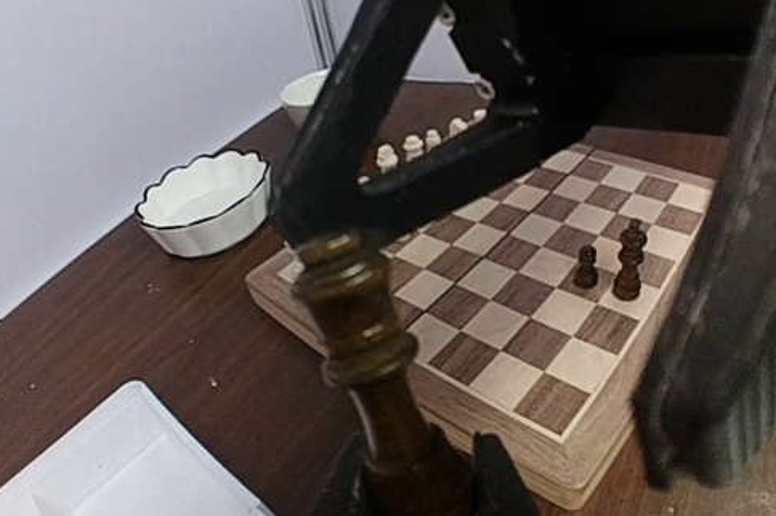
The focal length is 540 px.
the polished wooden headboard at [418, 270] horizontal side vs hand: can't see any polished wooden headboard
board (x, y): [525, 340]
